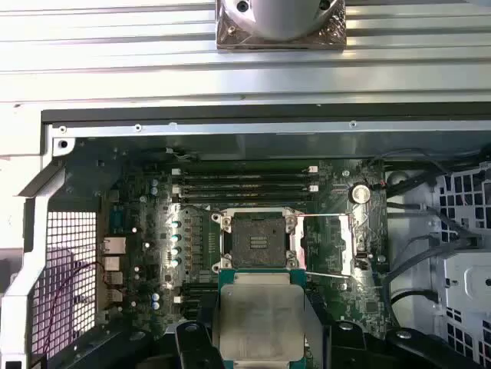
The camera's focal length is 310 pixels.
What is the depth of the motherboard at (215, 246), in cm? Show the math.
Physical size ≈ 29.8 cm
Endpoints: (105, 247), (386, 246)
Size in pixels = sqrt((386 - 105)^2 + (247 - 246)^2) = 281 px
Distance = focal length * physical size / size in pixels = 310 * 29.8 / 281 = 32.9 cm
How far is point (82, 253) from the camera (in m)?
0.278
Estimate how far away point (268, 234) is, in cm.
33.1
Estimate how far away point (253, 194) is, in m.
0.338
